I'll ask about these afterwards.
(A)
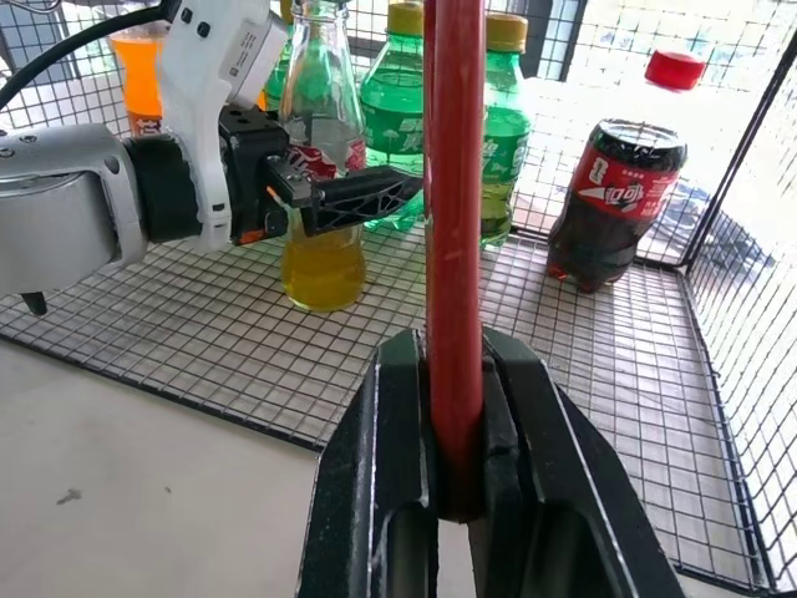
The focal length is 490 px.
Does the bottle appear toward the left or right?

right

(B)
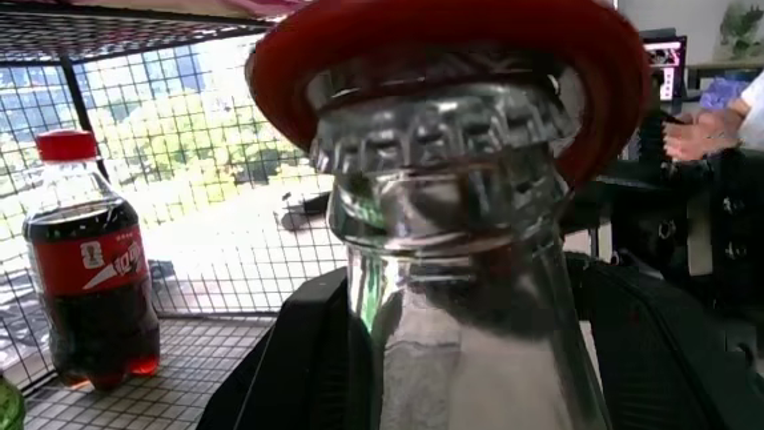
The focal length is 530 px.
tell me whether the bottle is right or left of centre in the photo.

left

